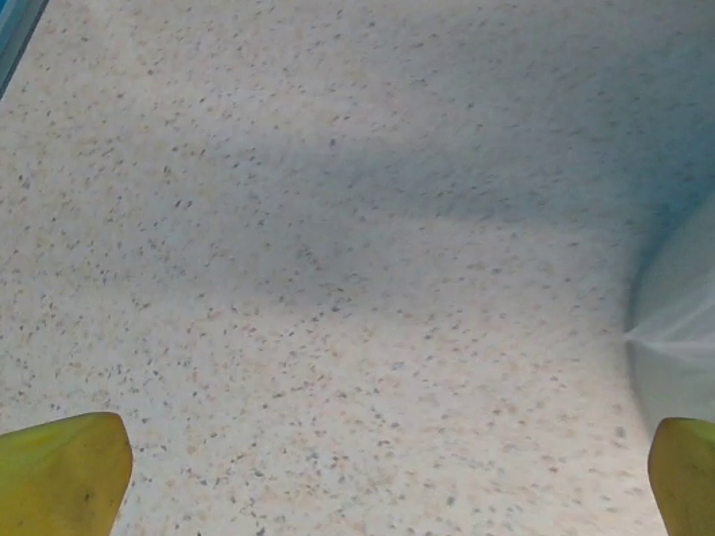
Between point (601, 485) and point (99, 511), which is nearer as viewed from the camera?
point (99, 511)

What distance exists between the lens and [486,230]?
0.308 m

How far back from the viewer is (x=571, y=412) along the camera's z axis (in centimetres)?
26.9

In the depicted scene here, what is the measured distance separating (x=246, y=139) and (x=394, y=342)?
6.28 inches

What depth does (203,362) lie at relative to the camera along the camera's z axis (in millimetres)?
282

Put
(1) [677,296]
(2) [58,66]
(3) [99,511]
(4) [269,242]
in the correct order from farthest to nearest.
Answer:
(2) [58,66] → (4) [269,242] → (1) [677,296] → (3) [99,511]

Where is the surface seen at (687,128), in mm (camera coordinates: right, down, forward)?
(219, -92, 333)

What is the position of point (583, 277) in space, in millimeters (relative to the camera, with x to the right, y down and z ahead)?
(130, 5, 296)

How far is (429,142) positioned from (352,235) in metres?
0.081

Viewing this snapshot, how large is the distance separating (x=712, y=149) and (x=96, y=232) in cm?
38.9

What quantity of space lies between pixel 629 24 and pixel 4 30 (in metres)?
0.451

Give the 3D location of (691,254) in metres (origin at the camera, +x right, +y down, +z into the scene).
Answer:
(0.171, -0.007, 0.260)

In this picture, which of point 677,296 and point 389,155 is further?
point 389,155

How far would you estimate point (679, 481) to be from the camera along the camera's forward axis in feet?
0.273

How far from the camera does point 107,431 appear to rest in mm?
90

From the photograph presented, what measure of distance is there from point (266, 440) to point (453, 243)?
0.486 feet

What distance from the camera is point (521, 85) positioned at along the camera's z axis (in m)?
0.348

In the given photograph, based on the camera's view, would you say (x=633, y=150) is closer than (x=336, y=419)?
No

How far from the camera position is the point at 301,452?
0.868ft

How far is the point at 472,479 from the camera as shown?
0.258 m

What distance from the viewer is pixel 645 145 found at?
32.9 centimetres

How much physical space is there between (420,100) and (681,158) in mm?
173

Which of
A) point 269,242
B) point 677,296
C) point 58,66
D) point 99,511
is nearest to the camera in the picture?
point 99,511
